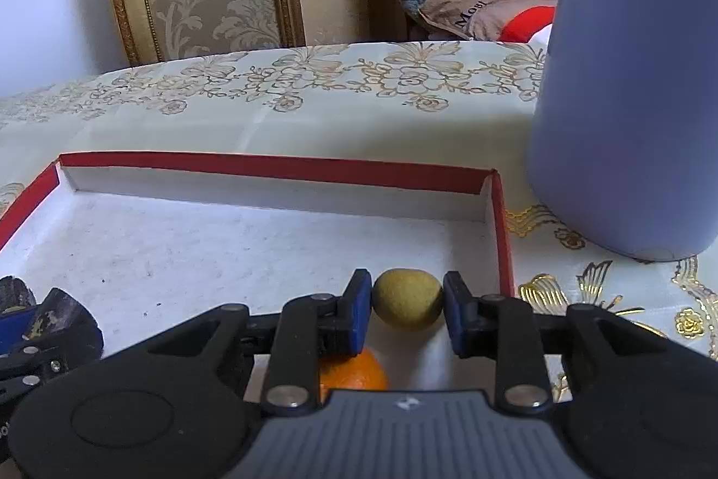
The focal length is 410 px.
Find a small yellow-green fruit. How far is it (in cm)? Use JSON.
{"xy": [408, 299], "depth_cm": 12.9}
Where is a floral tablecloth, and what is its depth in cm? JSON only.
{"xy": [309, 107], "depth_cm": 33.1}
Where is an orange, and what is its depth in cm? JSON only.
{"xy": [356, 372], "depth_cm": 11.0}
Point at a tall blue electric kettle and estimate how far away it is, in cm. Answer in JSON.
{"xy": [670, 53], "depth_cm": 14.7}
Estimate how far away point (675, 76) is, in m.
0.15
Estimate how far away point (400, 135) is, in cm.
29.6
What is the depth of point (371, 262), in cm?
20.0
